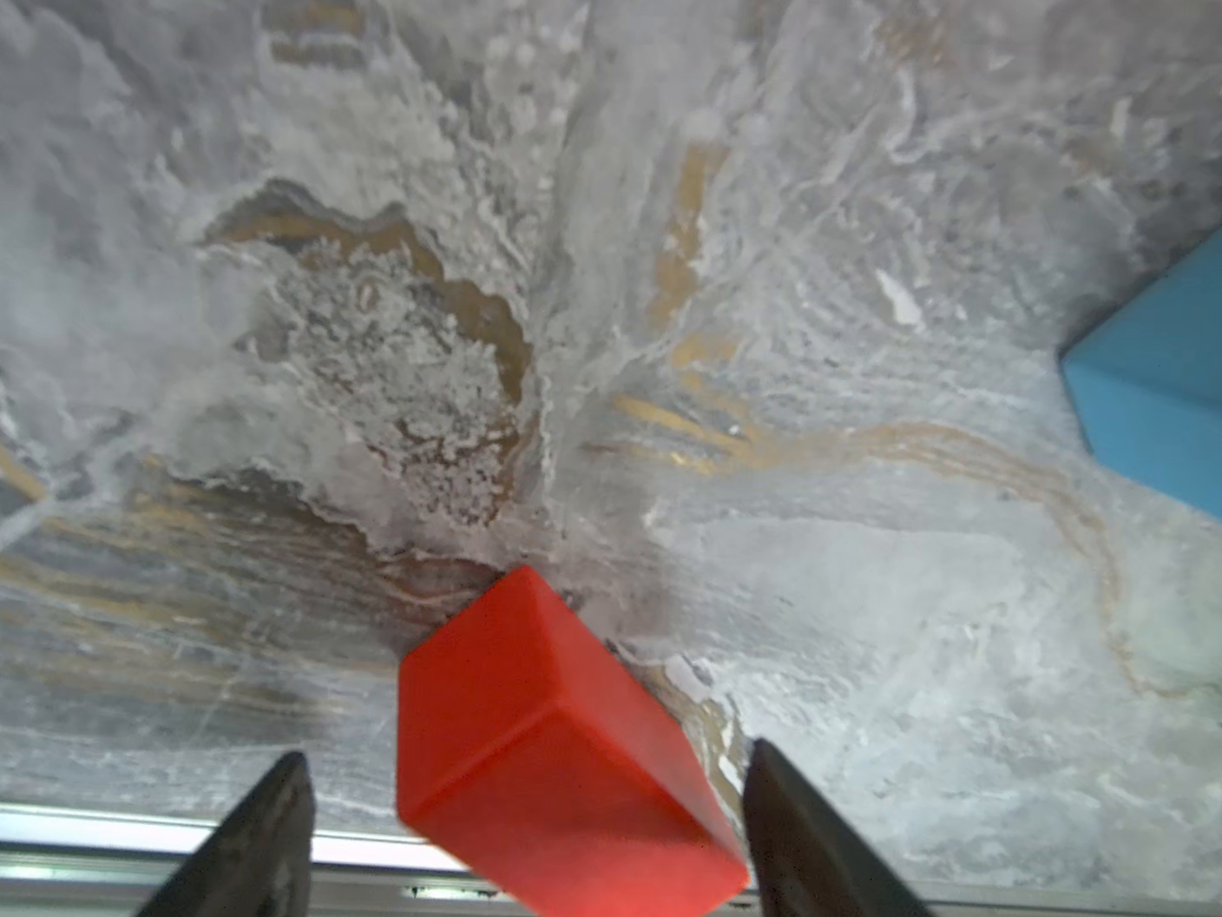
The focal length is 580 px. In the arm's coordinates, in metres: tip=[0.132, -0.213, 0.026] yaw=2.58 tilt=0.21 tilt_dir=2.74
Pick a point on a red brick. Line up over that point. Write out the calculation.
Red brick: at (522, 718)
Where the gripper would land: (528, 768)
Gap right in the picture ≈ -0.003 m
Gap up in the picture ≈ 0.024 m
Picture right, in the arm's axes = (cos(yaw), sin(yaw)) = (cos(2.58), sin(2.58)) = (-0.846, 0.533)
Picture up, in the arm's axes = (-sin(yaw), cos(yaw)) = (-0.533, -0.846)
Move = gap right × picture right + gap up × picture up = -0.003 × (-0.846, 0.533) + 0.024 × (-0.533, -0.846) = (-0.010, -0.022) m
Goal = tip + move = (0.132, -0.213) + (-0.010, -0.022) = (0.122, -0.235) m
Length of the move = √((-0.010)² + (-0.022)²) = 0.024 m
Lined up already (within 0.02 m)? 0.024 ≥ 0.02, so no
